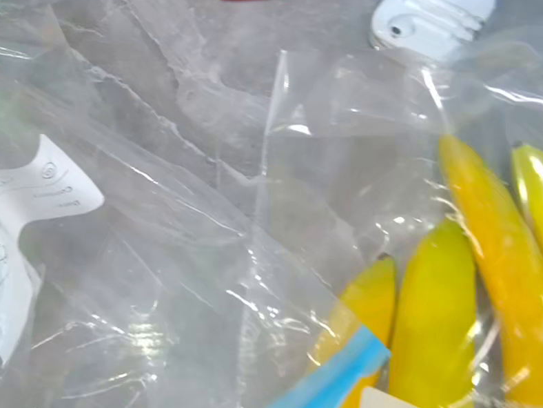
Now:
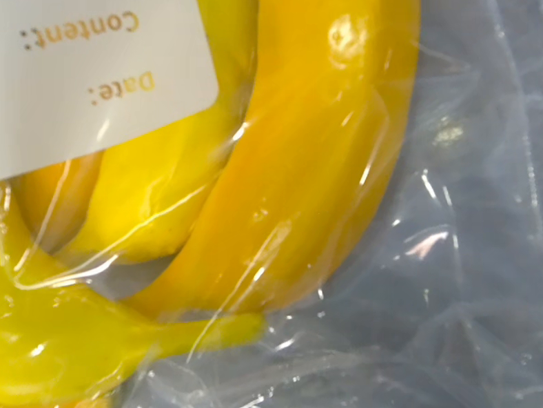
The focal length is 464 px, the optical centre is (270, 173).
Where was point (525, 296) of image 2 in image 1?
out of view
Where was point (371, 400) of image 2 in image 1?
out of view
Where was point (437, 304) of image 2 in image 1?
out of view
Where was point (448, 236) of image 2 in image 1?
out of view
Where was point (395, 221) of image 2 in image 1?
out of view
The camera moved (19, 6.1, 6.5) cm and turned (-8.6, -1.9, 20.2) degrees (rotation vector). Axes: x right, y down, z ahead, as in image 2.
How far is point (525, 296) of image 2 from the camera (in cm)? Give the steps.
Match in image 1: out of view, so can't triangulate
Depth: about 10.9 cm
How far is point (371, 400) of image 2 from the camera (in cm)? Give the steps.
Match in image 1: out of view, so can't triangulate
Depth: about 12.0 cm
